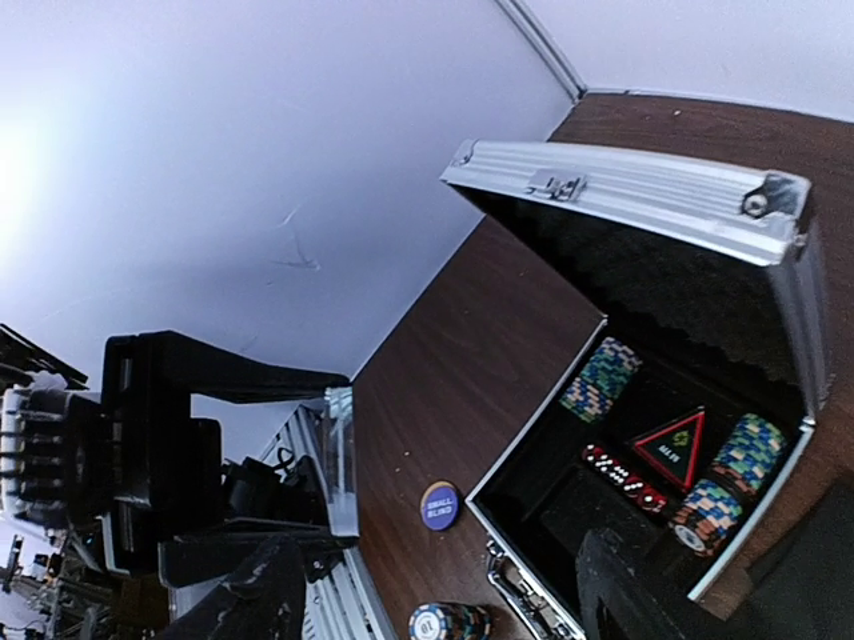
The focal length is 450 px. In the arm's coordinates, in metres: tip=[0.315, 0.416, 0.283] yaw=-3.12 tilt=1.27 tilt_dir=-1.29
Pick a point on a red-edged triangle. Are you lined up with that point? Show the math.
Red-edged triangle: pixel (669, 447)
Going straight down, the gripper lands at: (684, 596)
Offset right in the image ≈ 0.015 m, ignoring height (the point only appears left of the landing spot because of the viewpoint)
Offset up in the image ≈ 0.113 m
Image right, in the arm's axes = (cos(yaw), sin(yaw)) = (cos(-3.12), sin(-3.12)) = (-1.000, -0.022)
Image up, in the arm's axes = (-sin(yaw), cos(yaw)) = (0.022, -1.000)
Move = offset right × image right + offset up × image up = 0.015 × (-1.000, -0.022) + 0.113 × (0.022, -1.000) = (-0.013, -0.113) m
New position = tip + move = (0.315, 0.416) + (-0.013, -0.113) = (0.302, 0.303) m
Length of the move = √((-0.013)² + (-0.113)²) = 0.114 m
Lined up (within 0.02 m)? 0.114 ≥ 0.02, so no
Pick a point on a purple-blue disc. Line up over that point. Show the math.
Purple-blue disc: pixel (441, 503)
Going straight down, the gripper lands at: (684, 596)
Offset right in the image ≈ -0.215 m
Offset up in the image ≈ 0.141 m
Image right, in the arm's axes = (cos(yaw), sin(yaw)) = (cos(-3.12), sin(-3.12)) = (-1.000, -0.022)
Image up, in the arm's axes = (-sin(yaw), cos(yaw)) = (0.022, -1.000)
Move = offset right × image right + offset up × image up = -0.215 × (-1.000, -0.022) + 0.141 × (0.022, -1.000) = (0.218, -0.136) m
New position = tip + move = (0.315, 0.416) + (0.218, -0.136) = (0.533, 0.280) m
Length of the move = √(0.218² + (-0.136)²) = 0.257 m
Already lined up (within 0.02 m)? 0.257 ≥ 0.02, so no
